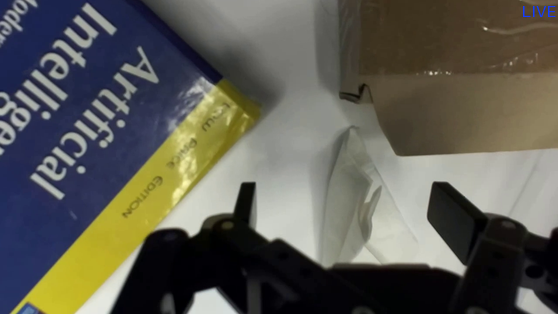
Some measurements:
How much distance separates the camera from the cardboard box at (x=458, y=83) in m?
0.143 metres.
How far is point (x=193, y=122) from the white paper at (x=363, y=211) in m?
0.096 metres.
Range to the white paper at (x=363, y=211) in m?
0.168 metres.
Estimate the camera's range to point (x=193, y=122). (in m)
0.143 metres.
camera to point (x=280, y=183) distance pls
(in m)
0.205 metres.
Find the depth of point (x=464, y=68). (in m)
0.140 metres.
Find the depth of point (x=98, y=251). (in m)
0.155 metres.
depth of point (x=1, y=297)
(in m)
0.156 metres.
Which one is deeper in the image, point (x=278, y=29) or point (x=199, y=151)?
Point (x=278, y=29).
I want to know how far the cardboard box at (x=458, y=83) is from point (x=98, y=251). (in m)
0.185 metres.
